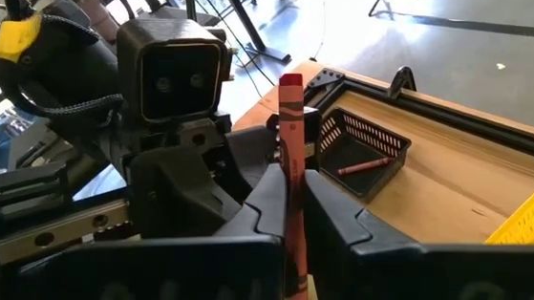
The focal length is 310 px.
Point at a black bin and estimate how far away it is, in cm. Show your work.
Position in the image: (371, 132)
Edges: (342, 185), (371, 122)
Apparent span = sqrt((371 - 342)^2 + (185 - 122)^2) = 69 px
Real span: about 11.1 cm
Depth = focal length * real span / apparent span = 310 * 11.1 / 69 = 49.9 cm
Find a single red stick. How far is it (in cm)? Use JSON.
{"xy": [363, 165], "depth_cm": 49.5}
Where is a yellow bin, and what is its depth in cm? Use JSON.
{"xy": [533, 219], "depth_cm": 32.8}
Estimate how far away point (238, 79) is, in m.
2.661
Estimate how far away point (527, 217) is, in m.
0.323
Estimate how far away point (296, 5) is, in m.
3.108
